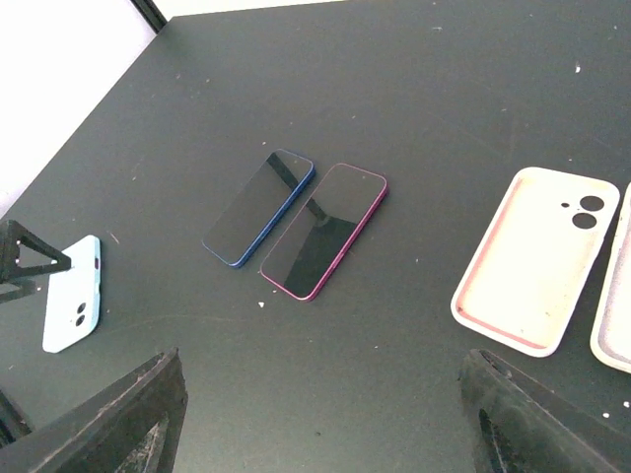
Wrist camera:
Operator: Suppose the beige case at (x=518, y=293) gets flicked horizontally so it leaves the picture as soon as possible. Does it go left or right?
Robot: right
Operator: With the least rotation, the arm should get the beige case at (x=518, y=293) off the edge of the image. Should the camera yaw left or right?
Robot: left
